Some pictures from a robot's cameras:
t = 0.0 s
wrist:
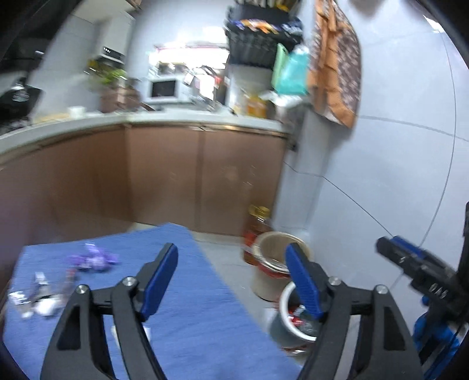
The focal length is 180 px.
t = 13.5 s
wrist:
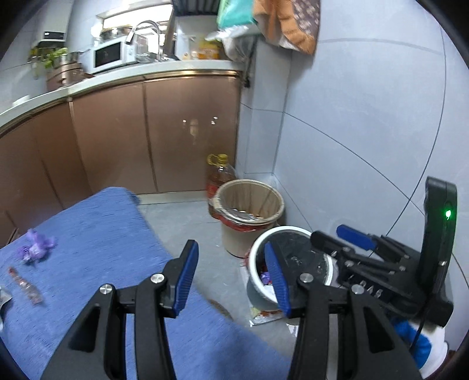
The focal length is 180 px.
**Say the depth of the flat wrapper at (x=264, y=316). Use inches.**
Roughly 22.0 inches

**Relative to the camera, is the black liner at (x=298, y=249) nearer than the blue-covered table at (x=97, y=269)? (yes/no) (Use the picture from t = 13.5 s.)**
No

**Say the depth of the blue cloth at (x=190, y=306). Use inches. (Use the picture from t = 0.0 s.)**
Roughly 11.5 inches

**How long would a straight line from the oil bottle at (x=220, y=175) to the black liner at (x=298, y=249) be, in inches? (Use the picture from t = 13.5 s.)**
Roughly 20.5 inches

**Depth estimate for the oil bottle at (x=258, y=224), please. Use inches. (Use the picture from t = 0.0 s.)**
Roughly 38.8 inches

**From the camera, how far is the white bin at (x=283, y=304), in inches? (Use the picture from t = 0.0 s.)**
Roughly 18.1 inches

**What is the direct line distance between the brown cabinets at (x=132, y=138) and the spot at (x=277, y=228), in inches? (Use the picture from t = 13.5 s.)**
Roughly 30.9 inches

